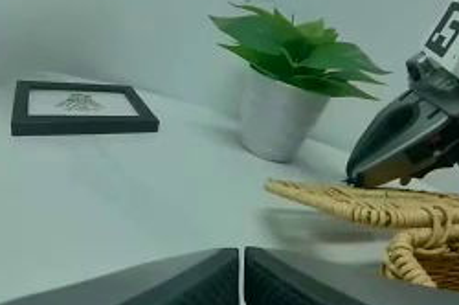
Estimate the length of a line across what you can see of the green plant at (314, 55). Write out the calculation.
Physical size ~ 18.1 cm
Edge pixels: (212, 21), (371, 74)
Size in the image = sqrt((371 - 212)**2 + (74 - 21)**2) = 168 px
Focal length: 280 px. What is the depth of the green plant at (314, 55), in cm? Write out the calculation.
Depth = focal length * physical size / size in the image = 280 * 18.1 / 168 = 30.2 cm
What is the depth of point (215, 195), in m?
0.252
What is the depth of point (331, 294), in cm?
6.7
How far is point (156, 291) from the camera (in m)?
0.068
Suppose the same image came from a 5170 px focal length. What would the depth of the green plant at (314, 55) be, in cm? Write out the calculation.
Depth = focal length * physical size / size in the image = 5170 * 18.1 / 168 = 557.0 cm
